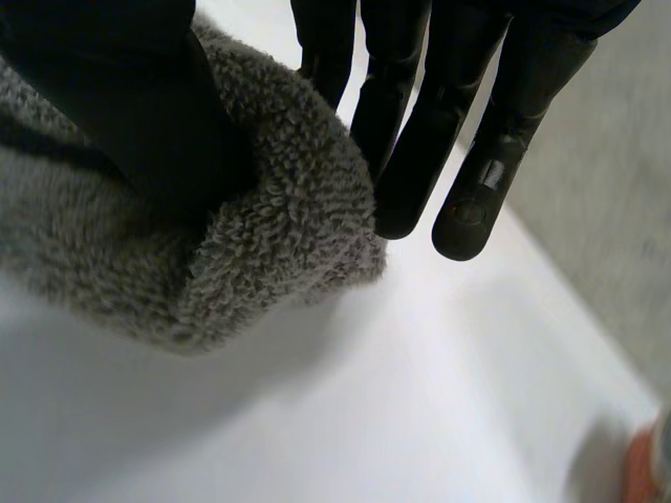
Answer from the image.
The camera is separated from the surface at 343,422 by 6.9 inches.
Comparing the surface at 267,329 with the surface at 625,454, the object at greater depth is the surface at 625,454.
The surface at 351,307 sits 8.8 inches from the camera.
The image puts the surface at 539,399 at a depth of 11.7 inches.
